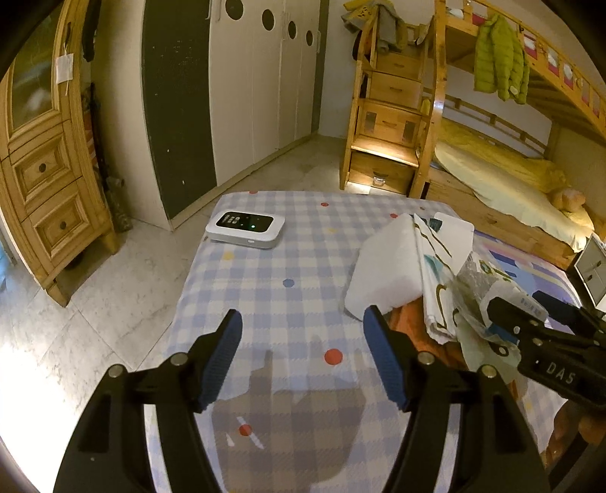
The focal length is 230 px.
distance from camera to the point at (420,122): 1204 millimeters
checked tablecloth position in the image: (288,266)
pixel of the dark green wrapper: No dark green wrapper visible
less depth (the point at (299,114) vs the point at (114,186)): The point at (114,186)
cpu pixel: Not visible
